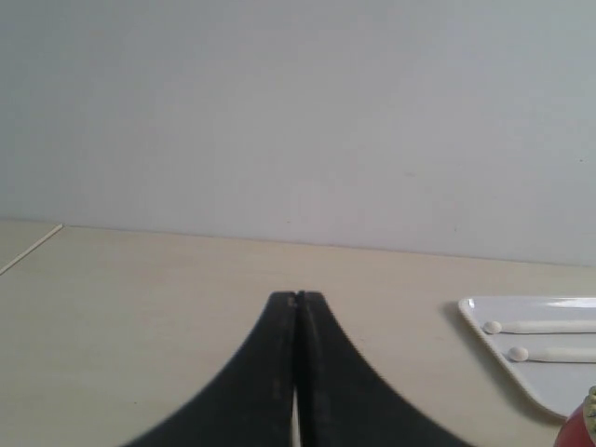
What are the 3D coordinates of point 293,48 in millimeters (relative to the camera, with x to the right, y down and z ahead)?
(-4, -202, 604)

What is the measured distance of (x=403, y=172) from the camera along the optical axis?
66.2 centimetres

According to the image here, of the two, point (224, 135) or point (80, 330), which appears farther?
point (224, 135)

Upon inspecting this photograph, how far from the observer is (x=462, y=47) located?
0.59m

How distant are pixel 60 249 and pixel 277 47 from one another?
40.7cm

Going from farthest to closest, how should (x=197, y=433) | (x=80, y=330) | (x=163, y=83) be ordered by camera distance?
(x=163, y=83), (x=80, y=330), (x=197, y=433)

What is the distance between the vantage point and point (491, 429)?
0.39 m

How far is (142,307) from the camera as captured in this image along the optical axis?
524 mm

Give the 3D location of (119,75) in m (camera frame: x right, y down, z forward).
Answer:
(-0.240, -0.173, 0.628)

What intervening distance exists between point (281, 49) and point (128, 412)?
451 mm

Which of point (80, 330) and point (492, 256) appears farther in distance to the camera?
point (492, 256)

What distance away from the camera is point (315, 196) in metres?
0.68

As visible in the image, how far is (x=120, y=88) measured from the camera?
2.084 ft

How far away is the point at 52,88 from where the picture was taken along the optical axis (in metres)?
0.64

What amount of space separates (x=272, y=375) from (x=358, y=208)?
617mm

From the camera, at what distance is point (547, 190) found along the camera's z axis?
662 mm

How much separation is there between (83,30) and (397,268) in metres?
0.53

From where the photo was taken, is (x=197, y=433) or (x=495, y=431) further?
(x=495, y=431)

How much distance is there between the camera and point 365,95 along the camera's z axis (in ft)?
2.04

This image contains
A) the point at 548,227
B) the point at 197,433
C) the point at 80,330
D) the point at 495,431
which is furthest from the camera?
the point at 548,227

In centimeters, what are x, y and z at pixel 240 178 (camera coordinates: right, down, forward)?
(-8.3, -3.6, 67.7)

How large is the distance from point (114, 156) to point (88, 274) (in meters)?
0.18

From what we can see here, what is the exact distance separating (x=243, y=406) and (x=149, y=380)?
15.47 inches
